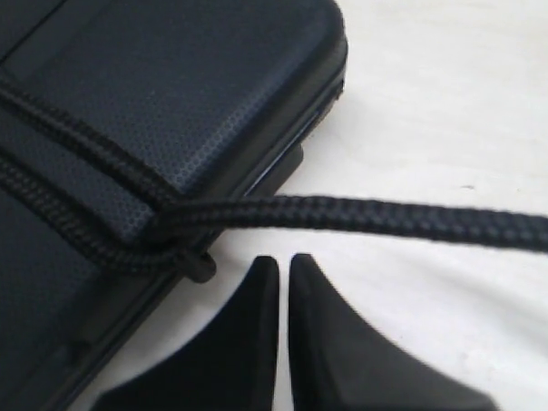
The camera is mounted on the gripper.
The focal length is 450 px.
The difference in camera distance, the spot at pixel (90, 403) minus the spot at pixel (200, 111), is 0.05 metres.
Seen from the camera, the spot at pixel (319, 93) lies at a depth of 0.13 metres.
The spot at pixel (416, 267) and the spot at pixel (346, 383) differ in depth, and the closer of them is the spot at pixel (346, 383).
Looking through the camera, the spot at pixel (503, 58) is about 0.19 metres away.
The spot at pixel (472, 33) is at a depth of 0.20 metres.
